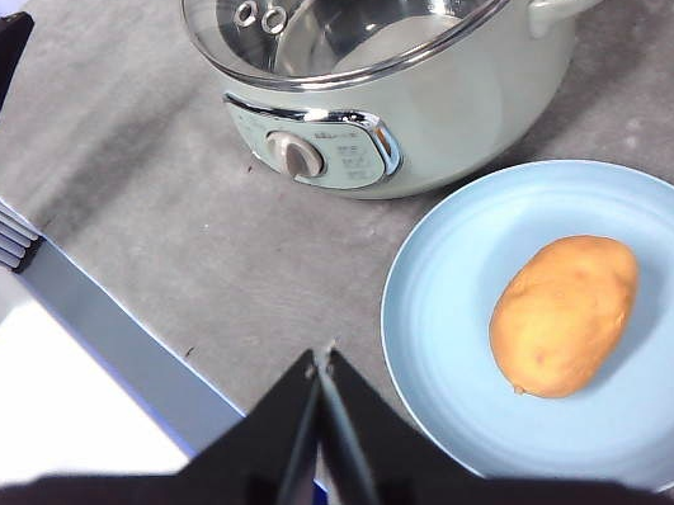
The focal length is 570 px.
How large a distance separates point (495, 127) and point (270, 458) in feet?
1.030

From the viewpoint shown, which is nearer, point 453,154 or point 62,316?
point 453,154

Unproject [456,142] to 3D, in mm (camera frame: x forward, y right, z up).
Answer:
(352, 73, 67)

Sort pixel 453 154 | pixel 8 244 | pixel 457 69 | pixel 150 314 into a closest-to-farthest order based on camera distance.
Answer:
pixel 457 69 < pixel 453 154 < pixel 150 314 < pixel 8 244

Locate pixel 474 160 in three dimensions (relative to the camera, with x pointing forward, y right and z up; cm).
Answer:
(37.3, 8.8, 6.0)

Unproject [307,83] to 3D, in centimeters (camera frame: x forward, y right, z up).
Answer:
(31.1, -1.6, 9.2)

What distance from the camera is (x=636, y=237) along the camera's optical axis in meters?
0.350

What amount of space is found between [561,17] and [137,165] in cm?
38.1

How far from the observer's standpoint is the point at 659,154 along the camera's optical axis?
37.3 cm

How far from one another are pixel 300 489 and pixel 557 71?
34.4 centimetres

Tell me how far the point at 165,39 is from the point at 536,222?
43.6 cm

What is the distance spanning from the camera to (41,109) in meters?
0.621

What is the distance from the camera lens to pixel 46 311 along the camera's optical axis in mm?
494

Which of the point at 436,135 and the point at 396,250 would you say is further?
the point at 396,250

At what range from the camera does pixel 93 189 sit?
0.536m

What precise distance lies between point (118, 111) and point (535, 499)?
0.596 metres

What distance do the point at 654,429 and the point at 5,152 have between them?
63.3 centimetres

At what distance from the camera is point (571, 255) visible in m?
0.302

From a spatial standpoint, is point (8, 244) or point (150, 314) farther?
point (8, 244)

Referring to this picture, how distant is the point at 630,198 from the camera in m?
0.354

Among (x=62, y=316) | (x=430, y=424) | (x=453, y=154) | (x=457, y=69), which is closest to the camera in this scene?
(x=457, y=69)

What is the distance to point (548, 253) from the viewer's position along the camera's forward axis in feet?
1.021

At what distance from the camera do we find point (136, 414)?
0.422 m
